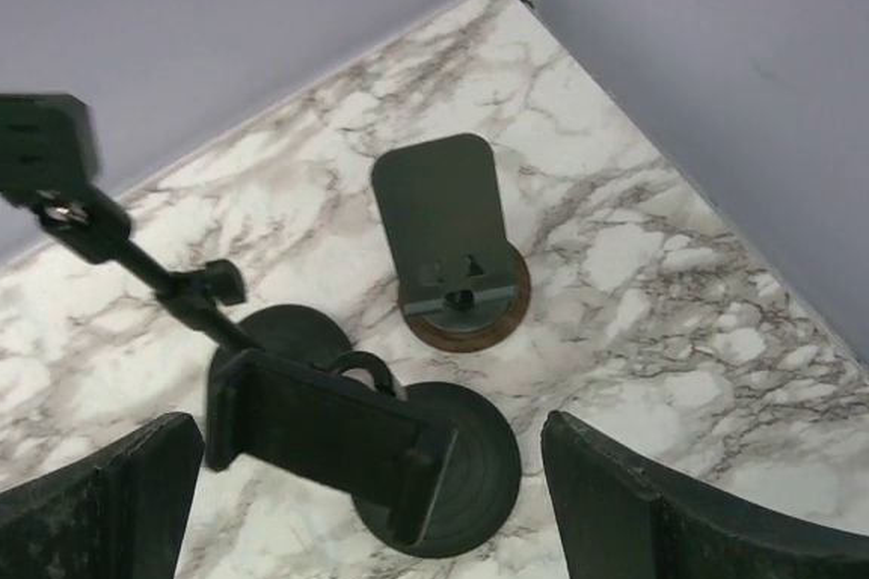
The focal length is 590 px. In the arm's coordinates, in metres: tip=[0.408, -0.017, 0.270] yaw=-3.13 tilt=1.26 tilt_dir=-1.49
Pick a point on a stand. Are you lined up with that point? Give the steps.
Stand: pixel (465, 279)
Where the gripper would land if lowered straight down: (391, 450)
Gap right in the picture ≈ 0.012 m
Gap up in the picture ≈ 0.135 m
Picture right, in the arm's axes = (cos(yaw), sin(yaw)) = (cos(-3.13), sin(-3.13)) = (-1.000, -0.012)
Picture up, in the arm's axes = (-sin(yaw), cos(yaw)) = (0.012, -1.000)
Move = gap right × picture right + gap up × picture up = 0.012 × (-1.000, -0.012) + 0.135 × (0.012, -1.000) = (-0.010, -0.135) m
New position = tip + move = (0.408, -0.017) + (-0.010, -0.135) = (0.398, -0.152) m
Length of the move = √((-0.010)² + (-0.135)²) = 0.135 m
Lined up (within 0.02 m)? 0.135 ≥ 0.02, so no
